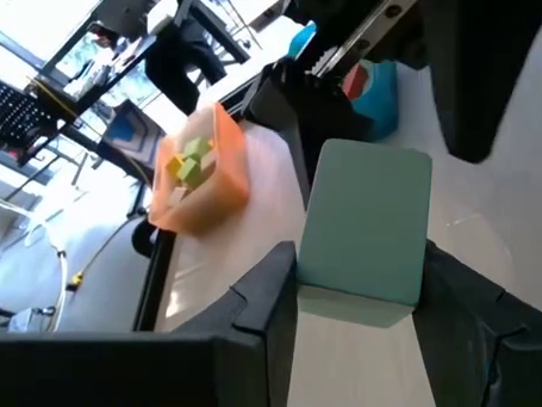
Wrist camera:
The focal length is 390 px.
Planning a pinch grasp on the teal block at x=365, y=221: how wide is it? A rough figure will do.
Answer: Approx. 0.03 m.
